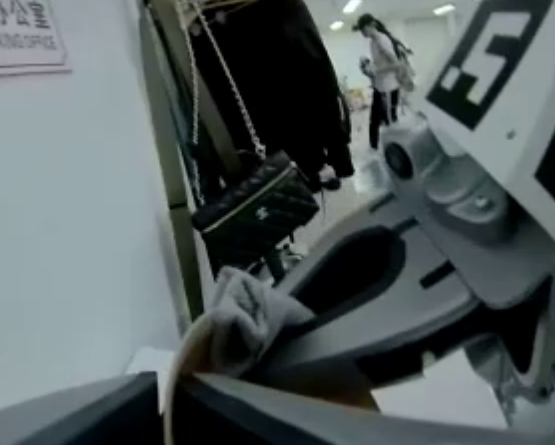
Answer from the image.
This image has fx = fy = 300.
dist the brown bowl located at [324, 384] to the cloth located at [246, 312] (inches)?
1.7
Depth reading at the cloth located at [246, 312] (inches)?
4.9
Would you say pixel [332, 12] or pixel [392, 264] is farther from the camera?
pixel [332, 12]
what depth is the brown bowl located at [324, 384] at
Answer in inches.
4.8
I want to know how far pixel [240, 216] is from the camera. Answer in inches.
18.5
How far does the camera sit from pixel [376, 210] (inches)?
6.5
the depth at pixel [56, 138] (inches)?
9.9
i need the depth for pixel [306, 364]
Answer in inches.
4.6
